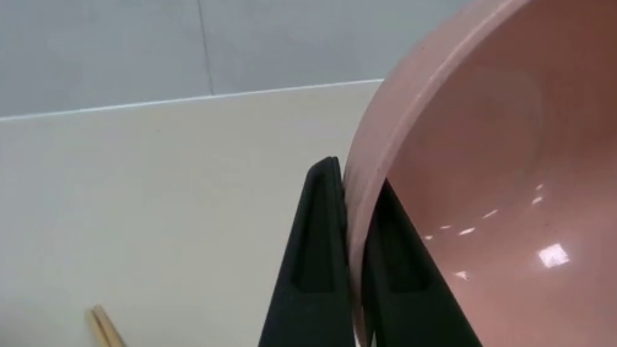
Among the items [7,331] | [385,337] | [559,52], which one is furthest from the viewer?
[7,331]

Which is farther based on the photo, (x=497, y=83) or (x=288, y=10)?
(x=288, y=10)

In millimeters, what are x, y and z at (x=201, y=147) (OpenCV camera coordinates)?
(-152, -36, 580)

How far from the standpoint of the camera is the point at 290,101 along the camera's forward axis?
0.695 meters

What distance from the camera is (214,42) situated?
2.047 feet

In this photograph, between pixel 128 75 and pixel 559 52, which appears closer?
pixel 559 52

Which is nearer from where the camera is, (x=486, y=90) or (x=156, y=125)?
(x=486, y=90)

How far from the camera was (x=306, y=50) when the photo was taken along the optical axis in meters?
0.670

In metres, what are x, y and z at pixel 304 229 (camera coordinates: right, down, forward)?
(-0.001, 0.013, 0.092)

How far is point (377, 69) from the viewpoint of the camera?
0.724 metres

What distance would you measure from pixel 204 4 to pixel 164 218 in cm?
31.7

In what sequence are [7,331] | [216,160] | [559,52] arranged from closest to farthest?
[559,52] < [7,331] < [216,160]

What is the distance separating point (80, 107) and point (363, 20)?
1.522 ft

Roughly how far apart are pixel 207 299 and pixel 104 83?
406mm

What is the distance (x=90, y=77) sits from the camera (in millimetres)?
608

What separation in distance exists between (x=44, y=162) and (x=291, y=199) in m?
0.335

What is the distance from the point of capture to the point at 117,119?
631mm

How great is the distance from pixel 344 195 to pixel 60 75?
0.631 m

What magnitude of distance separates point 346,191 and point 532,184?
94 mm

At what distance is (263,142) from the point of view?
0.594 meters

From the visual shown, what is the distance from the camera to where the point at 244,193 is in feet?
1.658

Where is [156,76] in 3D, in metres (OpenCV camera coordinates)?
(-0.233, -0.148, 0.632)

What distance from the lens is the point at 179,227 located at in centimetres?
45.6
